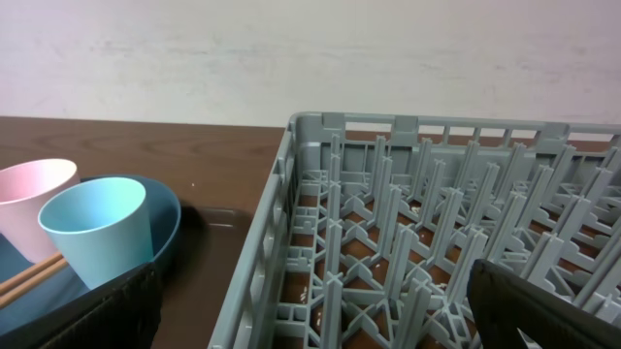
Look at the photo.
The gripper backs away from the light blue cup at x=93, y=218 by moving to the right.
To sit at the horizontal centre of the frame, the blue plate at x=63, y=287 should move right.
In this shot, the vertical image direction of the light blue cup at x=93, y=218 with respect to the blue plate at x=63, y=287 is up.
